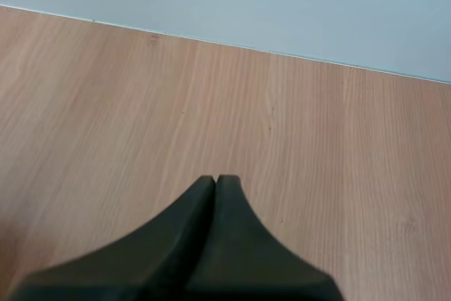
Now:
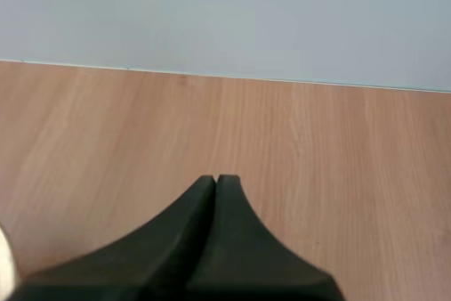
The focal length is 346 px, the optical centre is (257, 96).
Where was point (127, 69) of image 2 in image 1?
[93, 21]
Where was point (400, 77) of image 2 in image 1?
[382, 59]
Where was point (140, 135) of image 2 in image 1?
[102, 94]
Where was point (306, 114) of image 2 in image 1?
[282, 88]
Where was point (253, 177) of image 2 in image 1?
[220, 149]
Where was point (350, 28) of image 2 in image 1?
[338, 0]
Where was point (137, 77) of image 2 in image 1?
[103, 30]
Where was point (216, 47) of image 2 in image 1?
[193, 6]
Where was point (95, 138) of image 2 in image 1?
[51, 92]
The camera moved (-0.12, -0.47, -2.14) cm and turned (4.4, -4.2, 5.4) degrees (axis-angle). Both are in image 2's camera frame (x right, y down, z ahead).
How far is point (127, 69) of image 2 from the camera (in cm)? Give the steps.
Same point in image 1: (93, 21)
Lens distortion: small
Without the rotation = (93, 21) rotated by (-4.4, 4.2, -5.4) degrees = (120, 64)
Shift in x = 120 - 127 = -7 px, too small to triangulate
Depth ≈ 42.4 cm
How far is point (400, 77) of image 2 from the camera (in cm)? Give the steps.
Same point in image 1: (382, 59)
Lens distortion: small
Without the rotation = (382, 59) rotated by (-4.4, 4.2, -5.4) degrees = (408, 72)
Shift in x = 408 - 400 = 8 px, too small to triangulate
Depth ≈ 38.9 cm
